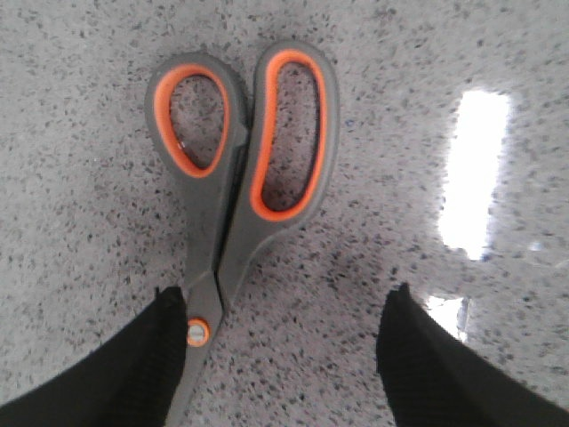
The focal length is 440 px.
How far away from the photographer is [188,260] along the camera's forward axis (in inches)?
7.06

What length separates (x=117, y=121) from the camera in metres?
0.189

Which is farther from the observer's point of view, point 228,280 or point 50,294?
point 50,294

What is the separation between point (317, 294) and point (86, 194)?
0.110 meters

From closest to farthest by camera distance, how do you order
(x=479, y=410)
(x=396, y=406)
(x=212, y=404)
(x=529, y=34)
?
(x=479, y=410) → (x=396, y=406) → (x=529, y=34) → (x=212, y=404)

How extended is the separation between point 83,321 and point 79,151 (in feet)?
0.249

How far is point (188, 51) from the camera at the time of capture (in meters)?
0.183

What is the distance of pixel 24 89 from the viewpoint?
19.5cm

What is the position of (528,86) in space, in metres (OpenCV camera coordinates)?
(0.090, -0.040, 0.163)

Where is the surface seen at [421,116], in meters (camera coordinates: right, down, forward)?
(0.053, -0.031, 0.170)

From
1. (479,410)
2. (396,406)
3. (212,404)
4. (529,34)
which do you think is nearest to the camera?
(479,410)

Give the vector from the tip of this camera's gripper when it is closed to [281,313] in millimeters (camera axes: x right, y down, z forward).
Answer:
(-1, 16, 68)

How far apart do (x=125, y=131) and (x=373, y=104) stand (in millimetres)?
105

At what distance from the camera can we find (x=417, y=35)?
0.168 meters

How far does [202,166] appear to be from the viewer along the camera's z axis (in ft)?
0.609

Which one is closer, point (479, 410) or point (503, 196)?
point (479, 410)

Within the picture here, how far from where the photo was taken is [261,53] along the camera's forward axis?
178 millimetres

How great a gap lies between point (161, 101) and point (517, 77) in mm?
137

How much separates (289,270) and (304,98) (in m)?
0.071

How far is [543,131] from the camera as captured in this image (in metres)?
0.164

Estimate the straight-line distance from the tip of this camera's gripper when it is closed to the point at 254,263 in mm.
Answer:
63

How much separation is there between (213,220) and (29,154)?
0.092 metres

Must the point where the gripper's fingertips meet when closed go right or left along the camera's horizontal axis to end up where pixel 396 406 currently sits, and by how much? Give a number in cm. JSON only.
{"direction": "right", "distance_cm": 2.6}

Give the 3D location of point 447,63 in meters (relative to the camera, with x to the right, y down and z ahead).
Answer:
(0.061, -0.050, 0.167)

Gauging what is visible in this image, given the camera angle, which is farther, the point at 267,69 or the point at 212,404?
the point at 212,404

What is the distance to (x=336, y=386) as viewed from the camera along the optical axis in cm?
18.2

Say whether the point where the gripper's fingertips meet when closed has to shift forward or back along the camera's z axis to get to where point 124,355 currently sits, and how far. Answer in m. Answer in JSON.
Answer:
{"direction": "back", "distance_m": 0.036}
